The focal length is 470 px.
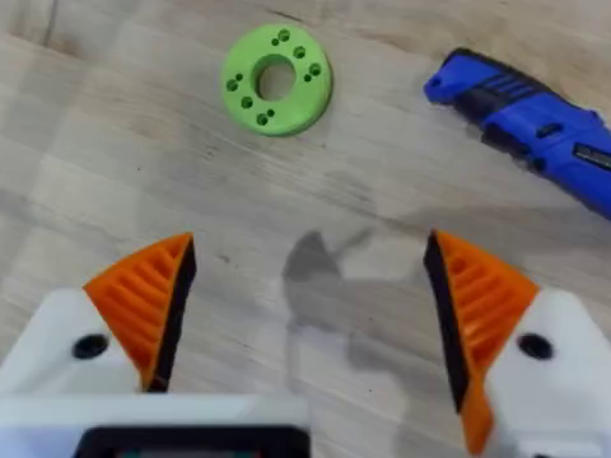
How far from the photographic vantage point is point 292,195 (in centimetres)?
39.0

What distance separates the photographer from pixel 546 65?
0.36 meters

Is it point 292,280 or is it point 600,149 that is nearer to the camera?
point 600,149

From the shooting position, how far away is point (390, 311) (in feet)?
1.24

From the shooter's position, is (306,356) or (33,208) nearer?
(306,356)

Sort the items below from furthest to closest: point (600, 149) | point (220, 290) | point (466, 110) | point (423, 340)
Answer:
point (220, 290) > point (423, 340) > point (466, 110) > point (600, 149)

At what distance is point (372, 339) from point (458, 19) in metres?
0.26

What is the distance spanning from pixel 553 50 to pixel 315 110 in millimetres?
187

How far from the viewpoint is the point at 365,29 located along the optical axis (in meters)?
0.38

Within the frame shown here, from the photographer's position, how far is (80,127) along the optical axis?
0.42m

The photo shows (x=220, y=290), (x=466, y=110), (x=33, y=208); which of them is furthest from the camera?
(x=33, y=208)

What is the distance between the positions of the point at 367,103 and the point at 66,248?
29.9 centimetres

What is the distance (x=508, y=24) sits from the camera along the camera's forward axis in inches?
14.19

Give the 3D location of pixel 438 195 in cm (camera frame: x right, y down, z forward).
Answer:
(10.5, -2.7, 37.0)

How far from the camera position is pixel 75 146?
16.65 inches

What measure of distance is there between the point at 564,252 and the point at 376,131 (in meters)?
0.17

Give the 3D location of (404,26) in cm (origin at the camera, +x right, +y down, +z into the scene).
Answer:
(7.9, -16.4, 37.3)

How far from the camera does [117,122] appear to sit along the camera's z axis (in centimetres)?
41.6

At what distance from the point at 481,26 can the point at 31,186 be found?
1.369 ft

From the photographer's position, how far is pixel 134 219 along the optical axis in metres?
0.41

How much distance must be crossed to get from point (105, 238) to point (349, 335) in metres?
0.23

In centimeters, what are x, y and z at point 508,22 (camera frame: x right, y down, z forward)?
(15.8, -16.1, 36.0)

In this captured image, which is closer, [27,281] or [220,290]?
[220,290]
